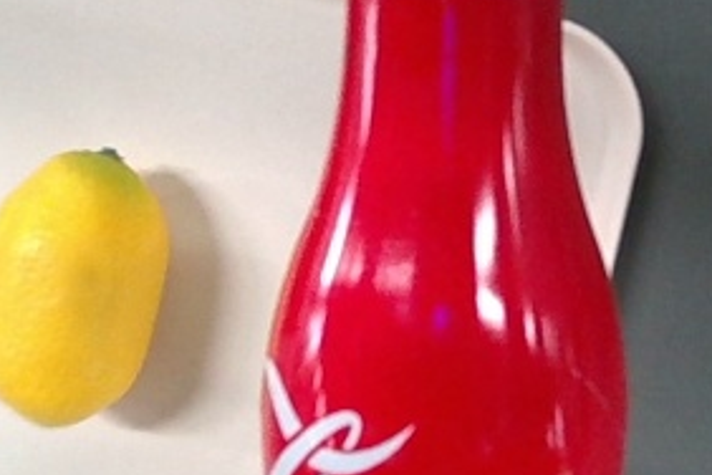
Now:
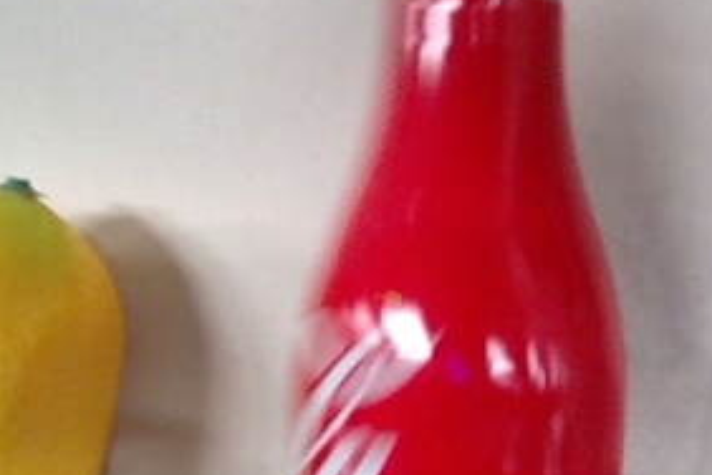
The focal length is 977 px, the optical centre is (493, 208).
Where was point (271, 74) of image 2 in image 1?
[266, 86]
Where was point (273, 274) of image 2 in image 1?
[264, 214]
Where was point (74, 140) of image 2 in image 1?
[135, 122]
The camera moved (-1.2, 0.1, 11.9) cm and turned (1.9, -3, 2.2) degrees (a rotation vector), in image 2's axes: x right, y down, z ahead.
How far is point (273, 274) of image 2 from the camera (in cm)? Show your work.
Same point in image 1: (264, 214)
Lens distortion: small
With the camera's turn undone = (264, 214) rotated by (-1.9, 3, -2.2) degrees = (318, 254)
Shift in x = 318 - 273 = 45 px
Pixels from centre = 318 - 493 = -175 px
Depth = (focal length * move right - pixels from centre * move ahead) / shift = (977 * (-1.2) - (-175) * 11.9) / 45 = (-1172.4 - (-2082.5)) / 45 = 910.1 / 45 = 20.2 cm
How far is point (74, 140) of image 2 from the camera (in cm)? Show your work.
Same point in image 1: (135, 122)
Lens distortion: small
With the camera's turn undone = (135, 122) rotated by (-1.9, 3, -2.2) degrees = (190, 168)
Shift in x = 190 - 74 = 116 px
Pixels from centre = 190 - 493 = -303 px
Depth = (focal length * move right - pixels from centre * move ahead) / shift = (977 * (-1.2) - (-303) * 11.9) / 116 = (-1172.4 - (-3605.7)) / 116 = 2433.3 / 116 = 21.0 cm
